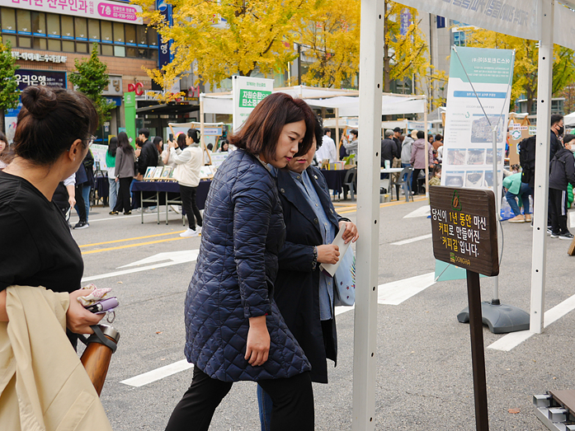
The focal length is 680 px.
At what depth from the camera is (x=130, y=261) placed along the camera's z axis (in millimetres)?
10124

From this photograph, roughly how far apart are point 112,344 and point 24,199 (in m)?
0.52

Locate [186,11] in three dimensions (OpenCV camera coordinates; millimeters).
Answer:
(-2954, -5975, 20004)

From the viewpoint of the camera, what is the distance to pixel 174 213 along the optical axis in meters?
16.9

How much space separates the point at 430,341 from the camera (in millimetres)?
5924

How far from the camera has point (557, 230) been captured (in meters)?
12.0

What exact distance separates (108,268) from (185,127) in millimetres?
12403

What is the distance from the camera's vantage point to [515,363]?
207 inches

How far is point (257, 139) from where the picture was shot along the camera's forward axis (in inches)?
118

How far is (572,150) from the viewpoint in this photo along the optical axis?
12959 mm

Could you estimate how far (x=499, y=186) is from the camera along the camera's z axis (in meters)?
6.29

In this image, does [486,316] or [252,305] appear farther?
[486,316]

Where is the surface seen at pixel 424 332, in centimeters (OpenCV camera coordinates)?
(127, 108, 622)

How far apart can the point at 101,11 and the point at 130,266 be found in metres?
33.4

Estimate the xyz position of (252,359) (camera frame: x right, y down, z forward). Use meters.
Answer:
(-0.14, 0.61, 2.87)

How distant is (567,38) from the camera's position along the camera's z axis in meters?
5.75

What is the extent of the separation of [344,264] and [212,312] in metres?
0.86

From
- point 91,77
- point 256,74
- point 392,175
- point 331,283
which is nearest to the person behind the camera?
point 331,283

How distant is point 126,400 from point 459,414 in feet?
7.32

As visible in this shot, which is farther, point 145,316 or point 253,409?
point 145,316

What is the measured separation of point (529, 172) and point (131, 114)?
31.6m

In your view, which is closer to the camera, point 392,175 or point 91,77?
point 392,175

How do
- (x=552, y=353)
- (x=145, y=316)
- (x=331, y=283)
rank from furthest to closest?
(x=145, y=316)
(x=552, y=353)
(x=331, y=283)
